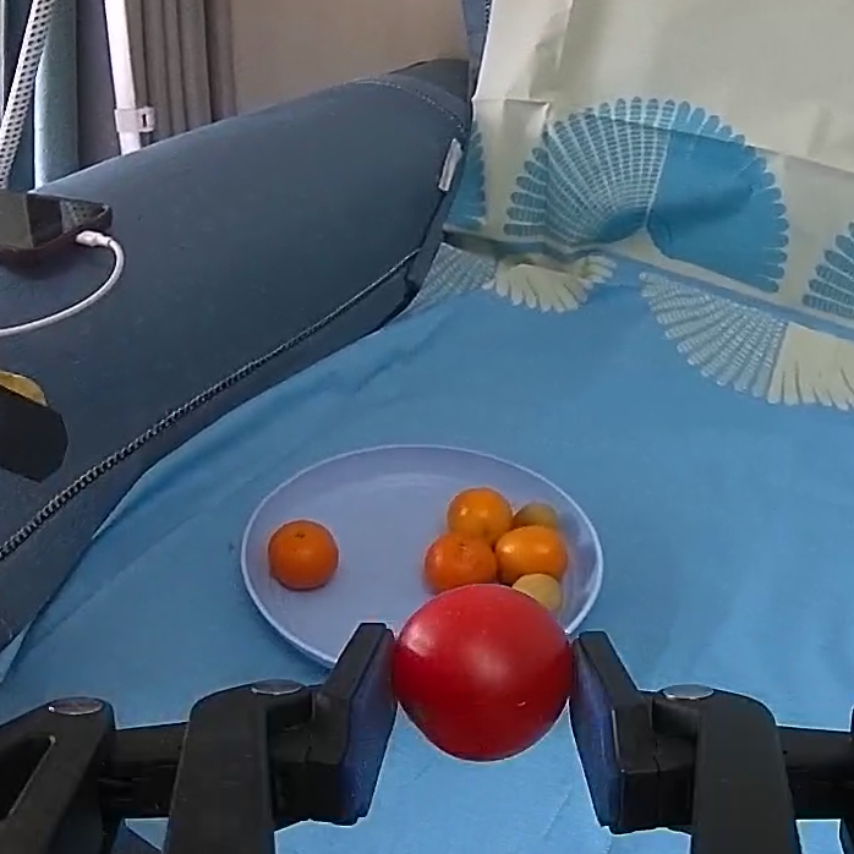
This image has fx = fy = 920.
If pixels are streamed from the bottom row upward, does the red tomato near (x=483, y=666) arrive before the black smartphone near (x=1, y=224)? yes
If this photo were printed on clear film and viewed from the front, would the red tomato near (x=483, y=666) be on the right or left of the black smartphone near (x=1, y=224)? right
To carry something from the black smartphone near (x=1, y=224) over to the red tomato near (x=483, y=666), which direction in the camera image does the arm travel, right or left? right
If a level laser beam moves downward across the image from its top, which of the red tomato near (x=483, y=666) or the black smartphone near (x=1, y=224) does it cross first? the black smartphone
